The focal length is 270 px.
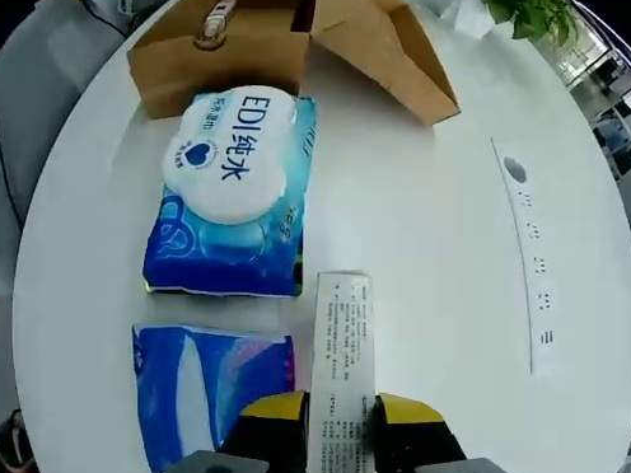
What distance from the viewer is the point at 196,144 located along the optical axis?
0.14 meters

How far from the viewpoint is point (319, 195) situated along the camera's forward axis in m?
0.21

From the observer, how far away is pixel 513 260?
8.74 inches

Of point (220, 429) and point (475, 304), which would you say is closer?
point (220, 429)

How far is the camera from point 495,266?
216mm

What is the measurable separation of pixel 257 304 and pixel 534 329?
0.28 meters

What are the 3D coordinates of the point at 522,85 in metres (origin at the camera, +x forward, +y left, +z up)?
(0.383, -0.424, 0.349)

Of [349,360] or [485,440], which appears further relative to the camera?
[485,440]

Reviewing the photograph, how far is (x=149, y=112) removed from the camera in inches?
8.24

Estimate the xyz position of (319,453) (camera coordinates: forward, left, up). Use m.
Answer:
(0.077, 0.001, -0.081)

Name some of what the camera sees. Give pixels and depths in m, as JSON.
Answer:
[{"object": "shoe box", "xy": [242, 50], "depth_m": 0.164}, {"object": "white power strip", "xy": [528, 252], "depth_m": 0.229}, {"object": "thin white printed pack", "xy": [342, 380], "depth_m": 0.097}]

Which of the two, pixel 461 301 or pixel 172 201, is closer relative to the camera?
pixel 172 201

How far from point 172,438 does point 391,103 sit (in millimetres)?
338

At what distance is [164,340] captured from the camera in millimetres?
112

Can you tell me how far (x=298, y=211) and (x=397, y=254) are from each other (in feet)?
0.29

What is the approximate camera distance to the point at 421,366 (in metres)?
0.18

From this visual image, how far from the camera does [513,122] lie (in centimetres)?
31.0

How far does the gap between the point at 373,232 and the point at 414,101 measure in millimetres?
130
